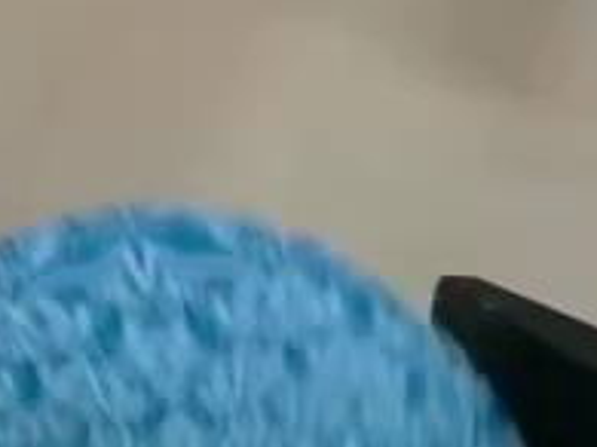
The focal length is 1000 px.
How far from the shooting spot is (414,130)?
0.170 metres

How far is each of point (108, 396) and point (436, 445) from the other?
0.080 ft

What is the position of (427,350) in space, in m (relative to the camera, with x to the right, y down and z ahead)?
(0.009, 0.010, 0.083)

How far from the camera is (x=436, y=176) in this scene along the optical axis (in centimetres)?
16.6

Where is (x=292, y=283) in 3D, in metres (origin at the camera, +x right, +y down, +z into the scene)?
(-0.001, 0.005, 0.081)

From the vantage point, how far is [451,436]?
8.0 cm

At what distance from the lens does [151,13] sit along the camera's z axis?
0.168 meters

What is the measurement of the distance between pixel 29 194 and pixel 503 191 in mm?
75

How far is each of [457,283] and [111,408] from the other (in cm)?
4.8

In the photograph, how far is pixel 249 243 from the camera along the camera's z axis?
82 millimetres

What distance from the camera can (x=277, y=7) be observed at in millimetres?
177

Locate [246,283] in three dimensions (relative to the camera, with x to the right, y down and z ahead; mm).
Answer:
(-4, 5, 80)

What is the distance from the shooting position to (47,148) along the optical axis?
148 millimetres

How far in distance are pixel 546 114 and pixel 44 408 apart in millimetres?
125

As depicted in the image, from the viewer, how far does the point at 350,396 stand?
0.260 feet

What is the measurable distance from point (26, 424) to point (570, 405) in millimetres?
45

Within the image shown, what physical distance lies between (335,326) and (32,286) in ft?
0.078

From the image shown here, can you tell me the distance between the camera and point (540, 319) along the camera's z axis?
0.335ft
